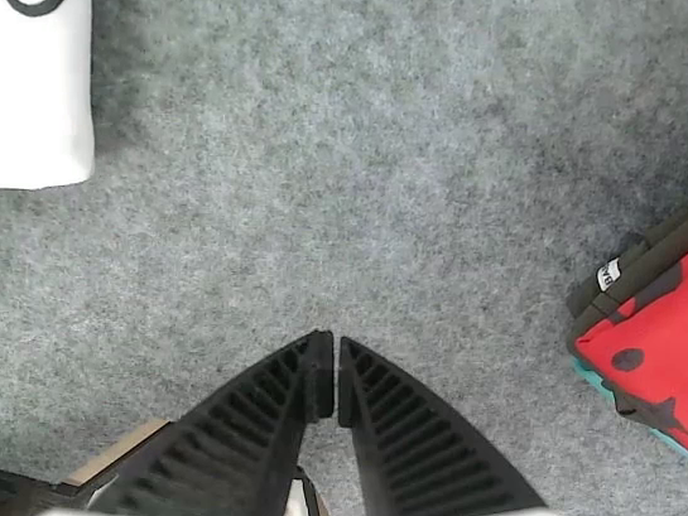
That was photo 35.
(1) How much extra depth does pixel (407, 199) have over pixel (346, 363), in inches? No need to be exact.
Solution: Pixel (407, 199) is 4 in farther back.
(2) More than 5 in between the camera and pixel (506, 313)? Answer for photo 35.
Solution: yes
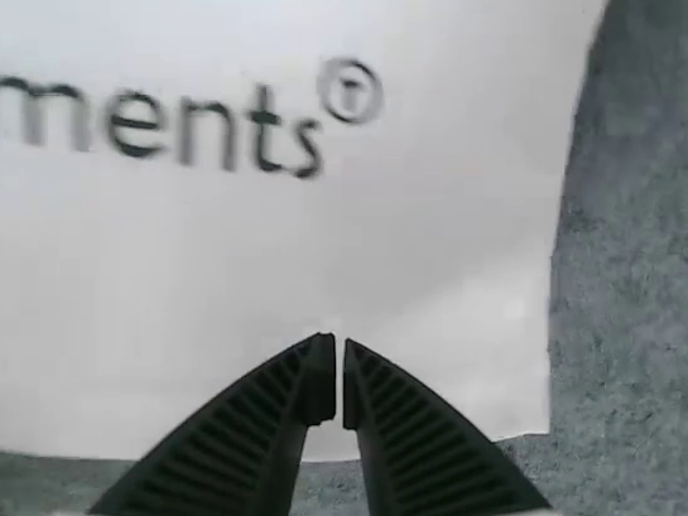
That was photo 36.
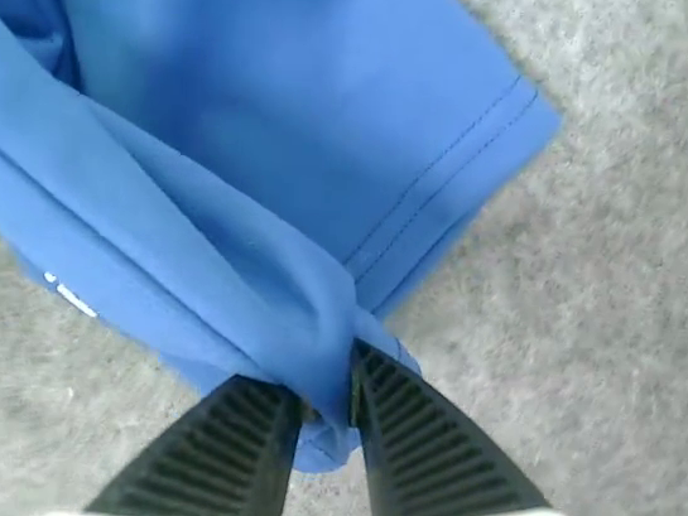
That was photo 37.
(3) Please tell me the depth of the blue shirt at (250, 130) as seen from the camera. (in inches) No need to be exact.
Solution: About 7 in from the camera.
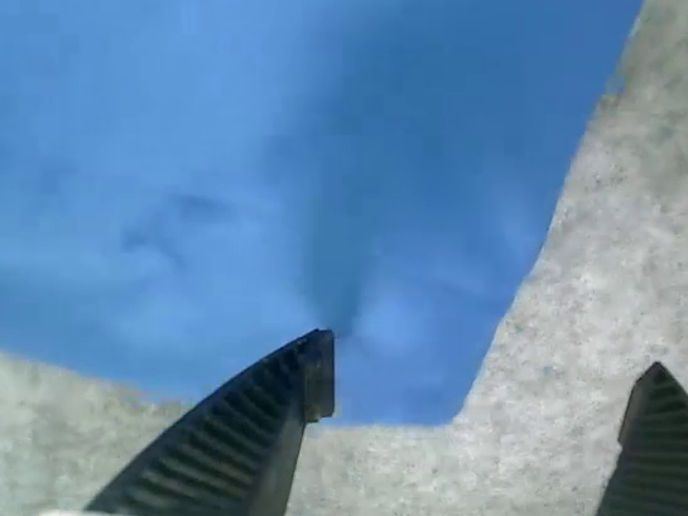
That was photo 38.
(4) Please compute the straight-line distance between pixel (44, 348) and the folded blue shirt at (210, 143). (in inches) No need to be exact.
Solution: About 3 in, straight-line.
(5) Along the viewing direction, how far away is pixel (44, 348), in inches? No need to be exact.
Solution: It's about 7 in away.
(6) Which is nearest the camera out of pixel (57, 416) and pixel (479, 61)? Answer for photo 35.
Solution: Pixel (479, 61) sits closer.
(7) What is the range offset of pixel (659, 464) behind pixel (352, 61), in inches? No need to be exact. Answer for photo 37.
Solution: I'd say 2 in.
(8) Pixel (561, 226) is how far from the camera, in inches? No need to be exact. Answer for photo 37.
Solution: I'd estimate 7 in.
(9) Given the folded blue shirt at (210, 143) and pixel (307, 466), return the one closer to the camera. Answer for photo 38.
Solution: The folded blue shirt at (210, 143) is nearer.
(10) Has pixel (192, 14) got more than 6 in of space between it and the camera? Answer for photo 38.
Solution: no
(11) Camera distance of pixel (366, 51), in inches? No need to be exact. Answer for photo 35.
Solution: About 8 in.
